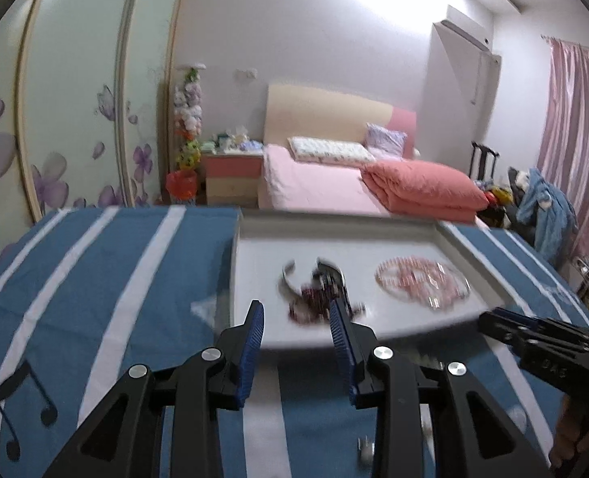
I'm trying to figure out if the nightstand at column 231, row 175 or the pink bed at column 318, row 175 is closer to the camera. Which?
pink bed

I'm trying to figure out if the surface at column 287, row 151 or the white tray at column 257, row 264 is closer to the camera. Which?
white tray at column 257, row 264

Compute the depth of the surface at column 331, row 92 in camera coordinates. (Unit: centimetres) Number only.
193.5

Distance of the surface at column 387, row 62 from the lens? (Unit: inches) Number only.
73.2

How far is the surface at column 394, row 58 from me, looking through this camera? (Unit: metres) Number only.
1.838

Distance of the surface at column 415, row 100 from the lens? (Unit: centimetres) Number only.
208.7

